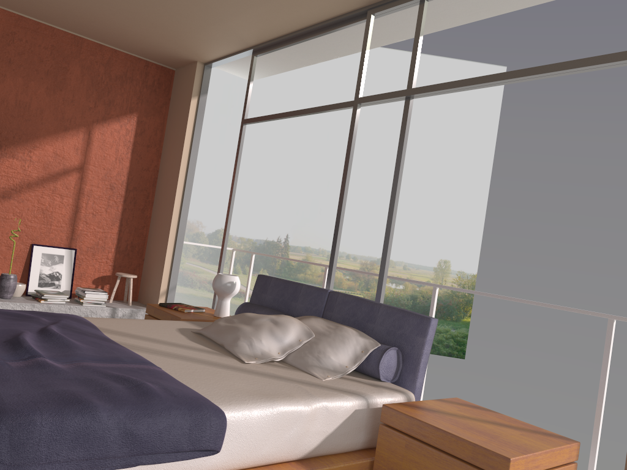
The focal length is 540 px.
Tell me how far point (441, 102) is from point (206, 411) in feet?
75.7

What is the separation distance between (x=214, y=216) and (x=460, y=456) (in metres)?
21.6

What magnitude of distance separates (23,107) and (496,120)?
2108 cm

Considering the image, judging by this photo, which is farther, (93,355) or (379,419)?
(379,419)

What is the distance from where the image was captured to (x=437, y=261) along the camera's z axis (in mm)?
23129

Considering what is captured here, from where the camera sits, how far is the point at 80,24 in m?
5.63

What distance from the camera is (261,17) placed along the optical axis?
15.7 ft

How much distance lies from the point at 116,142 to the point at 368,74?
61.1 feet

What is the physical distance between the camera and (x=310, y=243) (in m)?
23.1

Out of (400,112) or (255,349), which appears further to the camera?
(400,112)

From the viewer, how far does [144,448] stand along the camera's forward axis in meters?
1.78

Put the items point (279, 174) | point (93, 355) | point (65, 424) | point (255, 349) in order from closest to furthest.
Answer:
point (65, 424), point (93, 355), point (255, 349), point (279, 174)

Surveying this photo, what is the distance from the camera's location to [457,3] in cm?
401

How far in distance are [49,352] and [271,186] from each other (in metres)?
21.1

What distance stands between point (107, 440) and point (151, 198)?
5209mm

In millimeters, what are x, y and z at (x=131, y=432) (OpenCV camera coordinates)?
(-582, 635, 1741)

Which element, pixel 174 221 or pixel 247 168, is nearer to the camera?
pixel 174 221

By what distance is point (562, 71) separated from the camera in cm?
298

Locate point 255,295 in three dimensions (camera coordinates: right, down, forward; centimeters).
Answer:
(-44, 46, 412)

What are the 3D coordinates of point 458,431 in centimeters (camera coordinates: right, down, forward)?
(58, 79, 217)

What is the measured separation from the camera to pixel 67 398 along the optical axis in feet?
5.73

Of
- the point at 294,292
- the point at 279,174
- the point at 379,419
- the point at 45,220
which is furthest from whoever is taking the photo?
the point at 279,174

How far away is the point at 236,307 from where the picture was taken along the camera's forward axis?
75.5 ft
